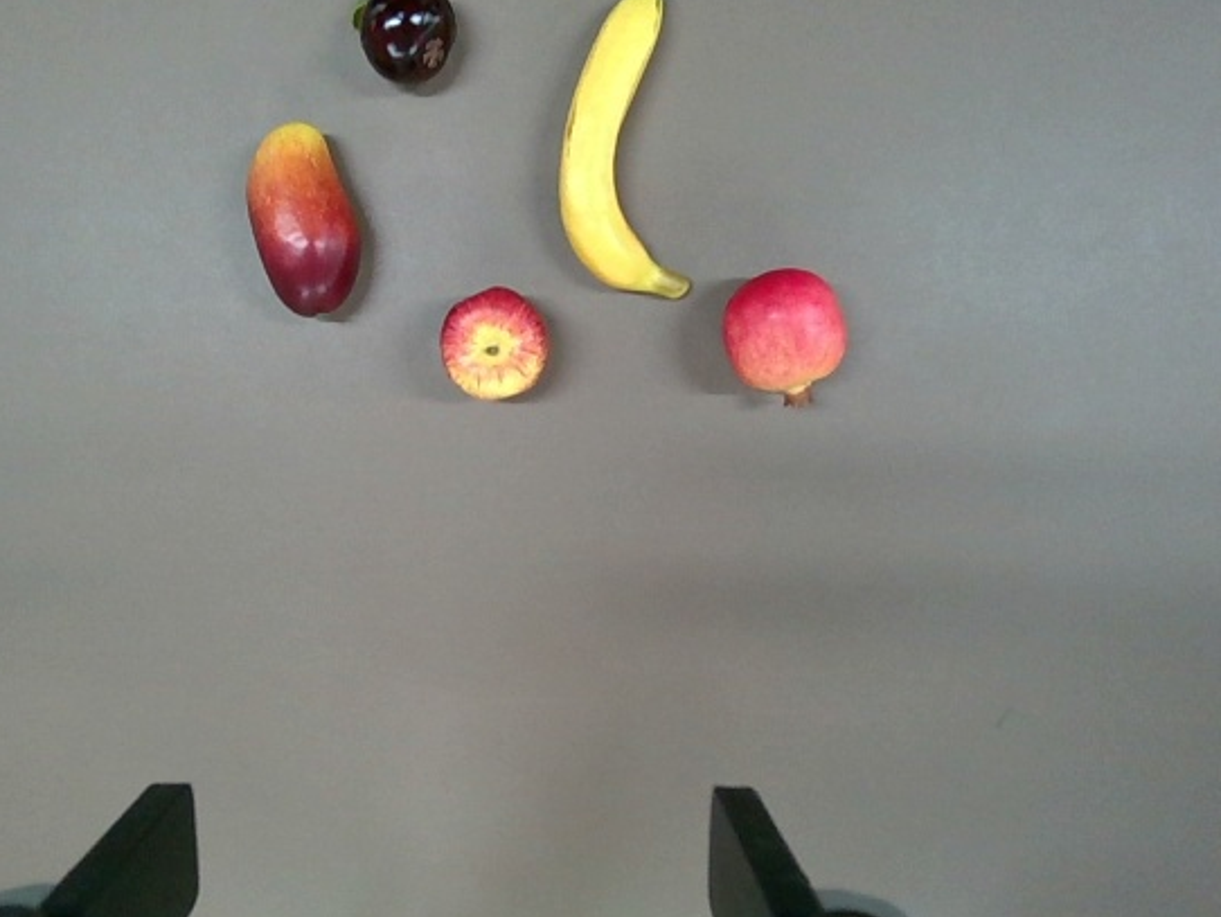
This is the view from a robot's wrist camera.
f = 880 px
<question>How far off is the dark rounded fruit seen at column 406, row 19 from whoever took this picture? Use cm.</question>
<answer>52.9 cm</answer>
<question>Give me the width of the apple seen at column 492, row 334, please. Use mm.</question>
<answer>68 mm</answer>
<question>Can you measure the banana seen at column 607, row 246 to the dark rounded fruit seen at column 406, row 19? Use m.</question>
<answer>0.184 m</answer>
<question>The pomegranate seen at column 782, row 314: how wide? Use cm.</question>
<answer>7.7 cm</answer>
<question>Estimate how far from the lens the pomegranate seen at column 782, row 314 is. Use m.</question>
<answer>0.532 m</answer>
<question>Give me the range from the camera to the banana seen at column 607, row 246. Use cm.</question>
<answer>56.3 cm</answer>
